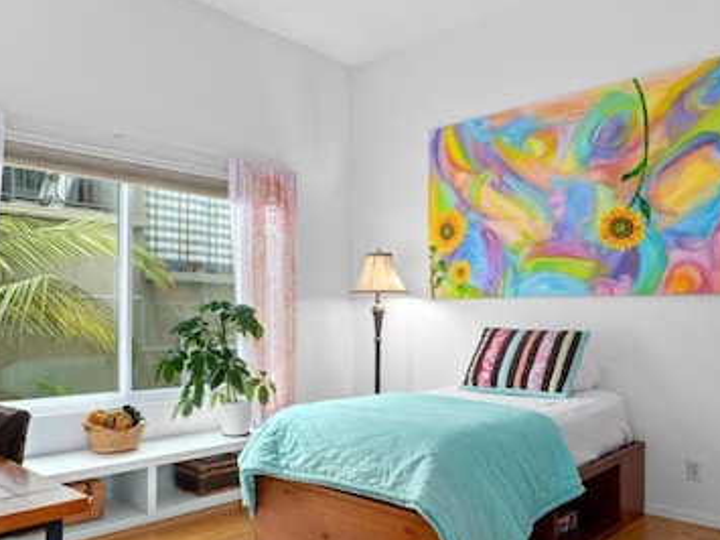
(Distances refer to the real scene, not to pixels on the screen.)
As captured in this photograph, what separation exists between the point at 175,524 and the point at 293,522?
83 centimetres

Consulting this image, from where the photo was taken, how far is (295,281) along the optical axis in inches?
168

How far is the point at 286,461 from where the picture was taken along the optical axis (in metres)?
2.54

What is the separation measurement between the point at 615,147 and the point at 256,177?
2007mm

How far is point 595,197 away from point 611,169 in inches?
6.3

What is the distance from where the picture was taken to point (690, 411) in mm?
3360

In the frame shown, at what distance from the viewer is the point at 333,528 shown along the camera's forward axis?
239 centimetres

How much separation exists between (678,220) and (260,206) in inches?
89.1

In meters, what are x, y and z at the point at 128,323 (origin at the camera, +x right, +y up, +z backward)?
(-1.32, -0.31, -3.47)

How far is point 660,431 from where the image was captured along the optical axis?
3.44 meters

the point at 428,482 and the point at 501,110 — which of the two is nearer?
the point at 428,482

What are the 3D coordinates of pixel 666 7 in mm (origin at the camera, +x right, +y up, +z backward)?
(1510, 1308, -3561)

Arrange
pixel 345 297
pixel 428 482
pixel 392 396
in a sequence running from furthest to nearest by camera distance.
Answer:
pixel 345 297, pixel 392 396, pixel 428 482

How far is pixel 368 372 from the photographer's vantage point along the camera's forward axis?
461 centimetres

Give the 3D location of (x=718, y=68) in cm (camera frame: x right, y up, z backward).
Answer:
(167, 94, -337)

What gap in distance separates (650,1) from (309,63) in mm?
2039

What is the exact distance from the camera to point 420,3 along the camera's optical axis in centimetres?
396

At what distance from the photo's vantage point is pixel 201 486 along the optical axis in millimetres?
3283

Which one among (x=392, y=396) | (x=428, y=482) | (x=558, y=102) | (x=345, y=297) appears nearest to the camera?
(x=428, y=482)

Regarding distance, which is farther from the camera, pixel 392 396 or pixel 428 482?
pixel 392 396

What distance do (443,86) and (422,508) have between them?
304cm

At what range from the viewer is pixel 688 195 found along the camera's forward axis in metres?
3.40

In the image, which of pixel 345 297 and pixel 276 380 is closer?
pixel 276 380
